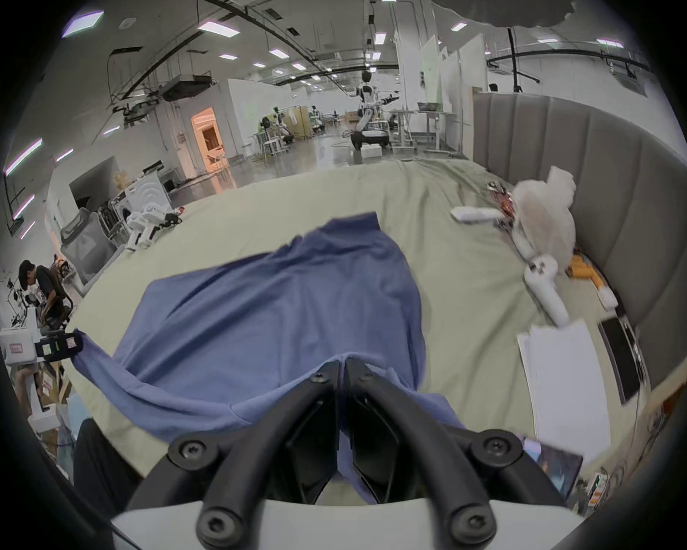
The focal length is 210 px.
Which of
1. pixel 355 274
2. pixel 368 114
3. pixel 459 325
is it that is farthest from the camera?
pixel 368 114

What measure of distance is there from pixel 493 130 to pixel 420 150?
313.6 centimetres

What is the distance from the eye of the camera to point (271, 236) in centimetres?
50.2

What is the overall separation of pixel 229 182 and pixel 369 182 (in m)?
4.21

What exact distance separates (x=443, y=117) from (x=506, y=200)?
3.74 meters

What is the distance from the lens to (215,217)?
70.7 cm

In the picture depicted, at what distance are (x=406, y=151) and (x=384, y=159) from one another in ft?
2.33

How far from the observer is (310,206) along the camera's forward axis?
59.3 cm

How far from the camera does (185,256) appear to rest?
0.52 m

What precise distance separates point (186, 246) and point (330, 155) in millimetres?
3827

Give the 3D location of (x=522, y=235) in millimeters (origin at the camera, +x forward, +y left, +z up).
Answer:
(322, -365, 79)

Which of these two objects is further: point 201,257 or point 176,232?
point 176,232

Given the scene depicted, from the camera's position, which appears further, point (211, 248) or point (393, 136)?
point (393, 136)

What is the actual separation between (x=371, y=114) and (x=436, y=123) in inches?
46.52

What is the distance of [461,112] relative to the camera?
216.3cm

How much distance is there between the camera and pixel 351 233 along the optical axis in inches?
16.06

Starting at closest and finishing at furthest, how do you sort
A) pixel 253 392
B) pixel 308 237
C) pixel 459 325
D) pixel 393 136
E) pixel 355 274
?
pixel 253 392 → pixel 459 325 → pixel 355 274 → pixel 308 237 → pixel 393 136

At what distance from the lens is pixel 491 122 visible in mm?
536

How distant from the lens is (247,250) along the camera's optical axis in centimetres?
46.8

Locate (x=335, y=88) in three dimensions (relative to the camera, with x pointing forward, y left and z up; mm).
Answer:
(4673, 269, 5592)

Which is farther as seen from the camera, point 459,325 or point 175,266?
point 175,266

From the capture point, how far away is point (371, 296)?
0.30 metres

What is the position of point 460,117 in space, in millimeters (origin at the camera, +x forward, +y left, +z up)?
(2267, -1763, 2390)
